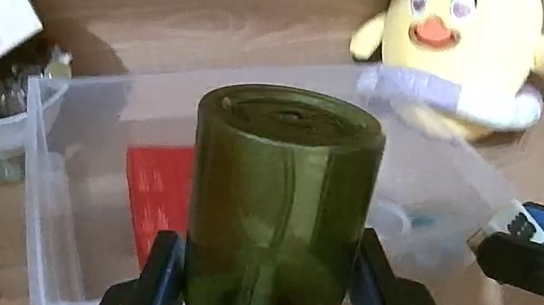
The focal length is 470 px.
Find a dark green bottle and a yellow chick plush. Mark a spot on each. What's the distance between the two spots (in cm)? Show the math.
Dark green bottle: at (287, 162), depth ≈ 8.4 cm
Yellow chick plush: at (461, 41), depth ≈ 35.5 cm
Difference across the image ≈ 17.0 cm
Depth difference = 35.5 − 8.4 = 27.1 cm
Straight-line distance = √(difference across the image² + depth difference²) = √(17.0² + 27.1²) = 32.0 cm
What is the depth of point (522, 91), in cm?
37.5
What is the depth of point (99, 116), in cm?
28.4
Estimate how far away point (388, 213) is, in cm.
29.1
